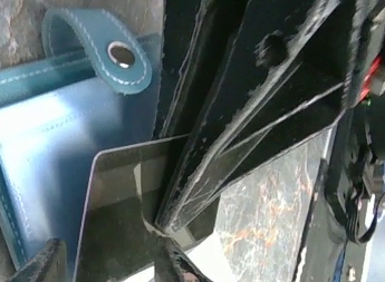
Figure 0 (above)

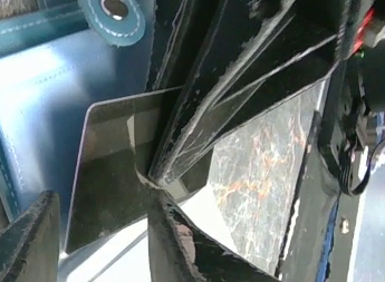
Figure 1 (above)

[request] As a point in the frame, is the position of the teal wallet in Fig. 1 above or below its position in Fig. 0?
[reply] above
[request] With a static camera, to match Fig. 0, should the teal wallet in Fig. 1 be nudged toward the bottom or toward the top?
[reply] toward the bottom
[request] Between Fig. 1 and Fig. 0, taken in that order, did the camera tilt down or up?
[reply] up
